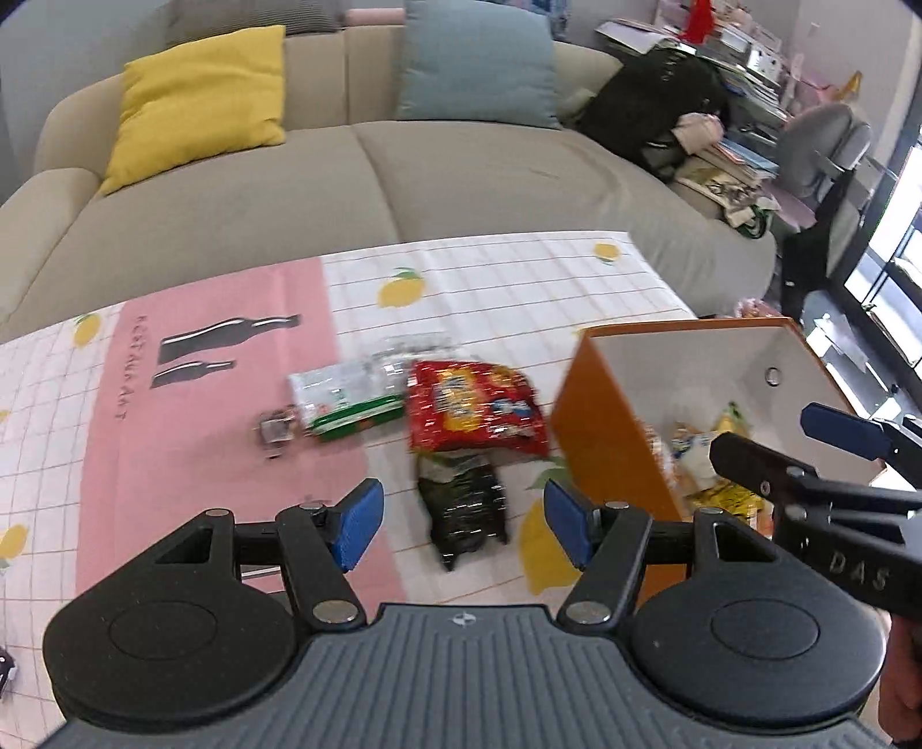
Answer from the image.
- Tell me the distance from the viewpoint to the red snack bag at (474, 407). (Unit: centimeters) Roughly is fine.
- 36 centimeters
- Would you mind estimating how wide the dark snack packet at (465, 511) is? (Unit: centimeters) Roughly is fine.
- 6 centimeters
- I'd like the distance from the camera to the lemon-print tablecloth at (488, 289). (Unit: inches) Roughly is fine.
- 20 inches
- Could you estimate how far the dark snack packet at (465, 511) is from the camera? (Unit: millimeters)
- 307 millimeters
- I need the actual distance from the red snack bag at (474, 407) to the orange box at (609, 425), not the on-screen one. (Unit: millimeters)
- 119 millimeters
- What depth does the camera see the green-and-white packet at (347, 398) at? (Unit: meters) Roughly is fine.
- 0.38 meters
